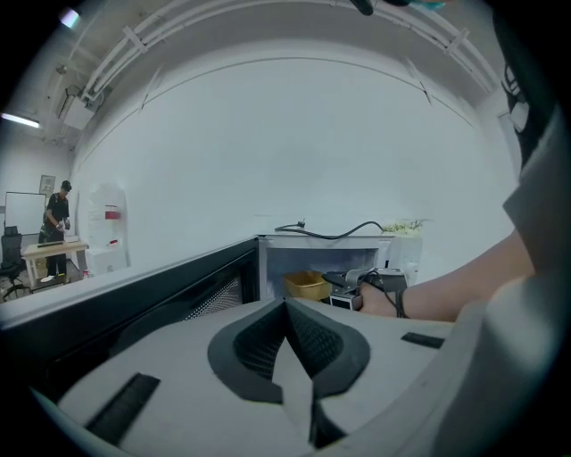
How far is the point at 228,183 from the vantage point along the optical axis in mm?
673

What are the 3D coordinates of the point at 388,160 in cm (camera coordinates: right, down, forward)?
(57.6, -38.5, 60.3)

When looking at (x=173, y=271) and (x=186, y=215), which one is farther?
(x=186, y=215)

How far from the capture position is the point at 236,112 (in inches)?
25.41

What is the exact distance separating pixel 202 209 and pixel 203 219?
0.057m

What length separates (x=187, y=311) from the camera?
0.117 m

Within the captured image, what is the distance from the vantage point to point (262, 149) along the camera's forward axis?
648mm

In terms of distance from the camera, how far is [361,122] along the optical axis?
0.600 metres

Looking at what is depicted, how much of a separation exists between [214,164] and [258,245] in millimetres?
646

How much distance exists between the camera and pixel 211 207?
68.9 centimetres

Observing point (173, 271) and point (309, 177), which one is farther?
point (309, 177)

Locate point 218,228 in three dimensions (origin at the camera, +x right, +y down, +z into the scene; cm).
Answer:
(-37.3, 0.3, 69.4)

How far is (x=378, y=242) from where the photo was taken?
296mm

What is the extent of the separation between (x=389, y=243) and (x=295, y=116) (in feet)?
2.524

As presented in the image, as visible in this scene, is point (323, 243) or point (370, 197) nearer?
point (323, 243)

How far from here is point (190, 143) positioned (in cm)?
67.8

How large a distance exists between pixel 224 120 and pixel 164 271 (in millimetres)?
941

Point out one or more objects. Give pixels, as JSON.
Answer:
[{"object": "container", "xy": [305, 285]}]
